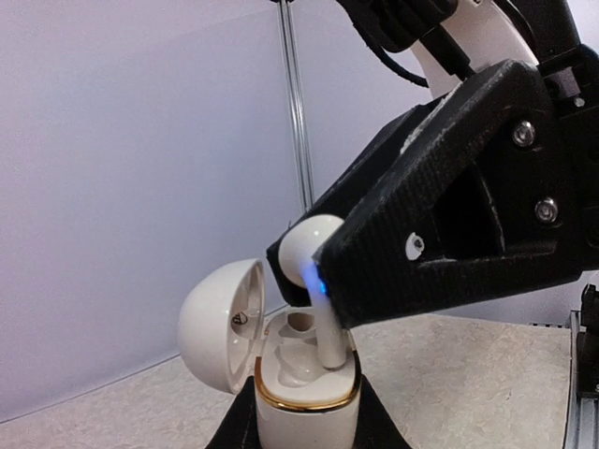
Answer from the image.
How far back from the lens is the point at <209, 261>? It's about 759mm away.
Can you tell if the point at <554, 237> is closer to the camera than the point at <85, 168>? Write 1 for yes and 0 for no. 1
Can you estimate how far the point at <144, 194> is from the point at <209, 261>? They're about 222mm apart.
Who's closer to the camera, the point at <130, 78> or the point at <443, 181>? the point at <443, 181>
